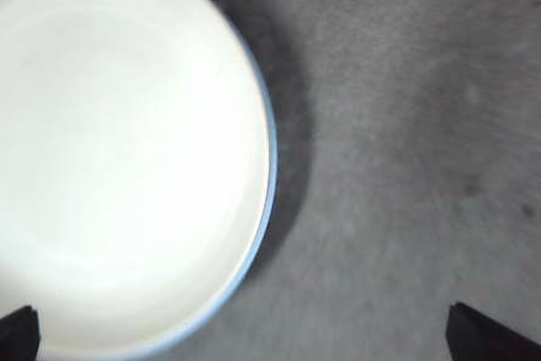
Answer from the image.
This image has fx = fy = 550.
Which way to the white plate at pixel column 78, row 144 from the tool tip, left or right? Left
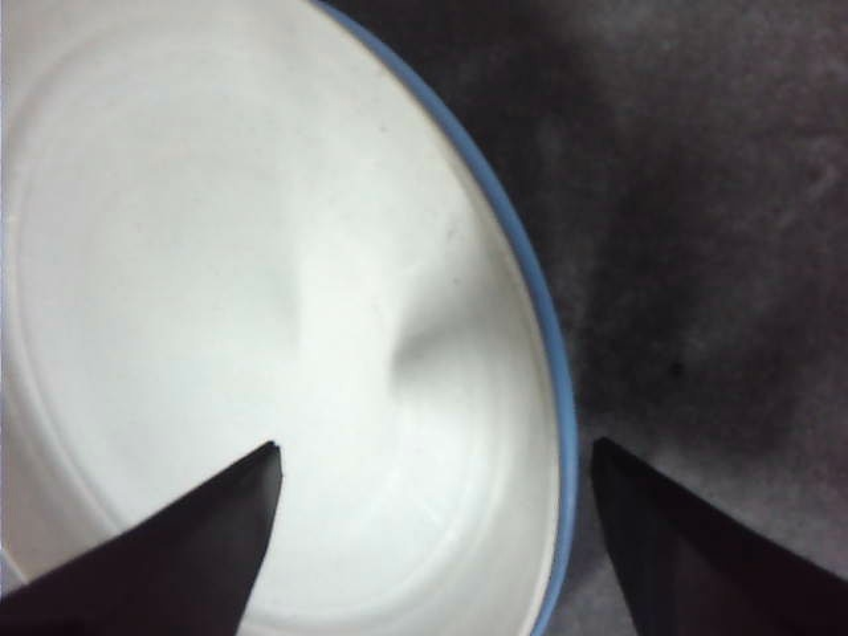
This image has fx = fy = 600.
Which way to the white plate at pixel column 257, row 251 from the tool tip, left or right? Left
